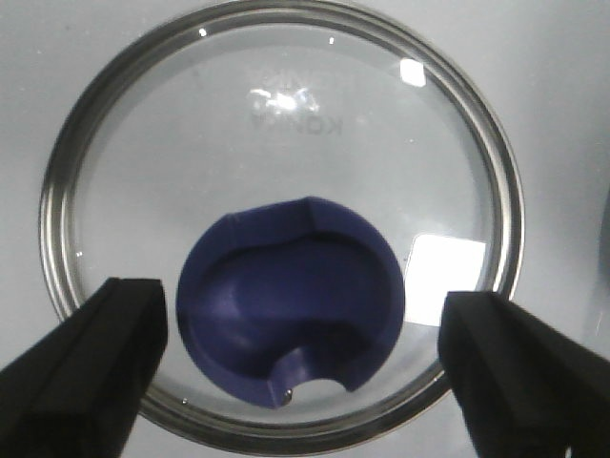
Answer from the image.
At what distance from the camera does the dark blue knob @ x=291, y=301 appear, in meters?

0.122 m

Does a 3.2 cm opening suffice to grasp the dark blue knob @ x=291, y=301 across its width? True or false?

false

